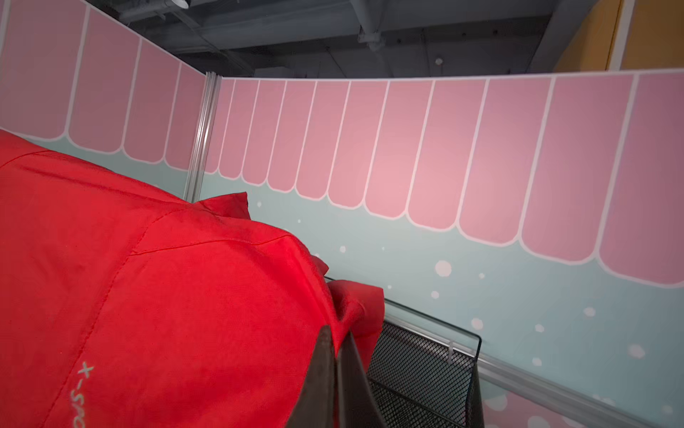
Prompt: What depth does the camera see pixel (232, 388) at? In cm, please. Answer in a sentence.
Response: Pixel (232, 388) sits about 11.9 centimeters away.

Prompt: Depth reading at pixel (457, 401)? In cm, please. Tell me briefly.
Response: Looks like 44.0 centimeters.

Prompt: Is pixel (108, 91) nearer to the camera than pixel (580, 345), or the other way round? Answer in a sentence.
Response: Pixel (580, 345) sits closer.

